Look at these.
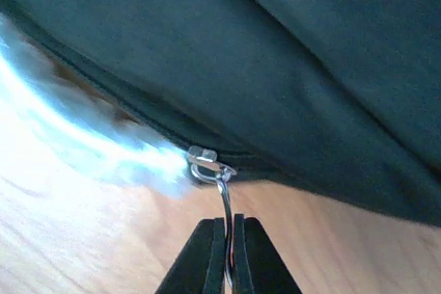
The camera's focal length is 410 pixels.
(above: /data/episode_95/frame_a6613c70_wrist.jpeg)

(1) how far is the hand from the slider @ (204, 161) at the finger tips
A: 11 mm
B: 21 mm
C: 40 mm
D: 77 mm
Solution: C
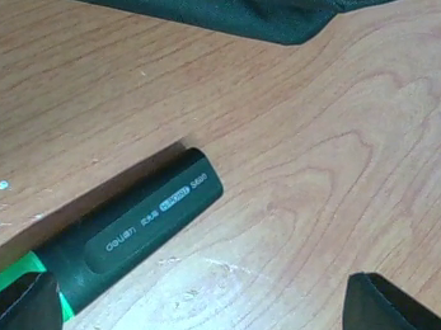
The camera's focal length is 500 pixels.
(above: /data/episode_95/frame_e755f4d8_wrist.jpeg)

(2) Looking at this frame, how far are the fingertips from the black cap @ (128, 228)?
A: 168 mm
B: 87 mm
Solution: B
